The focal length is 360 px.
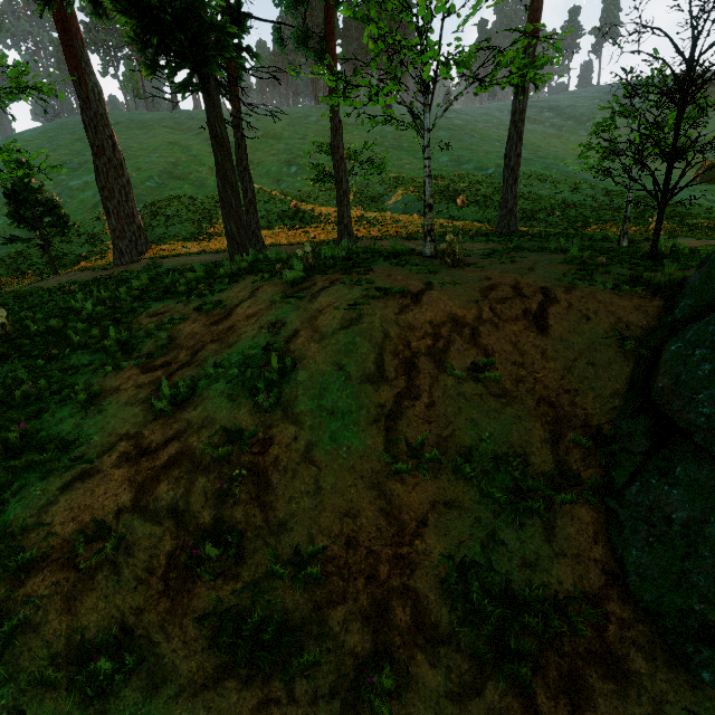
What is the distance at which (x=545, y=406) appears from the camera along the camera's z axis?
5.38 m

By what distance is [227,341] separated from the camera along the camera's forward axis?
23.2ft

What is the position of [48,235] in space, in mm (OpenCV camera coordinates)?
(-24423, -9672, 28266)

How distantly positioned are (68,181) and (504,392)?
50.1m

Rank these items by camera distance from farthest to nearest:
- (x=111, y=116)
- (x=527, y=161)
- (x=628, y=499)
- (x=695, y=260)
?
(x=111, y=116) → (x=527, y=161) → (x=695, y=260) → (x=628, y=499)

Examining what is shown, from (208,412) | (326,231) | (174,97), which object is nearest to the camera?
(208,412)

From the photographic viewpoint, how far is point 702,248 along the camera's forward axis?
33.9 feet

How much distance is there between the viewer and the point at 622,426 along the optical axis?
510 cm

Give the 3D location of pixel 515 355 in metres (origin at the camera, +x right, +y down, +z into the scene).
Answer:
(2.55, -0.03, 5.76)

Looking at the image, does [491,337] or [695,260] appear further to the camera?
[695,260]

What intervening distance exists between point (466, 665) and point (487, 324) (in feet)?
15.4

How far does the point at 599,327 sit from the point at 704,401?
1778mm

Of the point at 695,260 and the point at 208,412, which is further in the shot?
the point at 695,260

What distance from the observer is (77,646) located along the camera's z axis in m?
3.96

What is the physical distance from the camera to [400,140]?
47.9 metres

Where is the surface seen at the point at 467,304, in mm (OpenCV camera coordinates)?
(1990, -960, 6465)

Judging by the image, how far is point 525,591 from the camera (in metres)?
4.37

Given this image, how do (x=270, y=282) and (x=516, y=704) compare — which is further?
(x=270, y=282)

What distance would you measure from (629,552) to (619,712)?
157cm

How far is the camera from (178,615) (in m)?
4.26

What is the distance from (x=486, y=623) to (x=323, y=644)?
198cm

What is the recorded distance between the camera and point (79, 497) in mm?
4871

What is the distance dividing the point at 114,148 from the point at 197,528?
23500 mm
